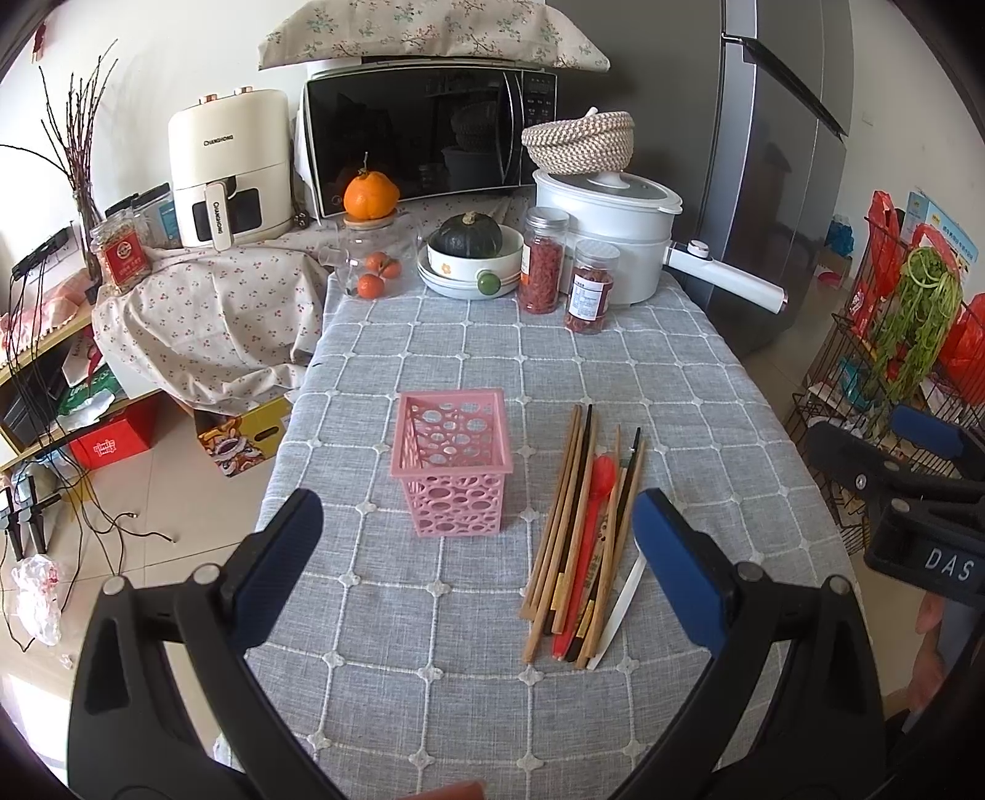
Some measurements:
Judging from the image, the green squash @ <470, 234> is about 105 millimetres long.
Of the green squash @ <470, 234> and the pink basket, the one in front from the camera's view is the pink basket.
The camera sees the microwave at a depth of 517 millimetres.
